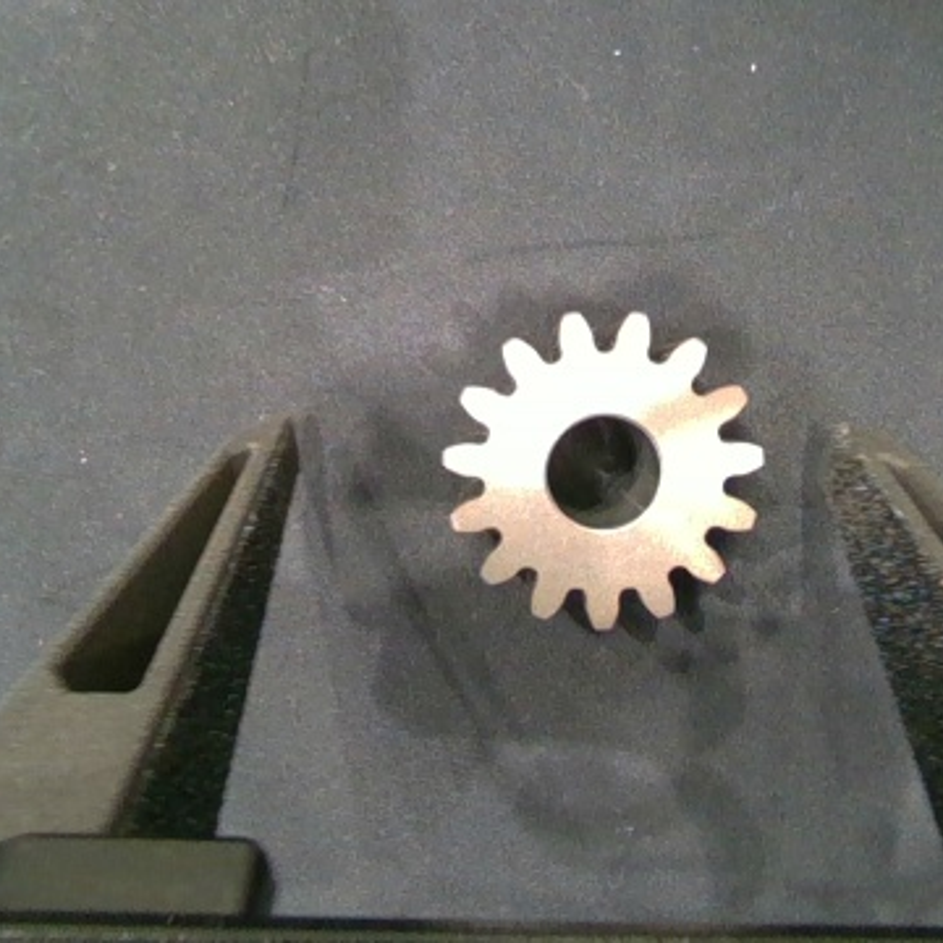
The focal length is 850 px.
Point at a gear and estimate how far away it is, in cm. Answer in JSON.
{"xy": [603, 462], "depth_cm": 13.4}
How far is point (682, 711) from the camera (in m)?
0.142
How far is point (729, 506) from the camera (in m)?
0.113
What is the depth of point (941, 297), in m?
0.133
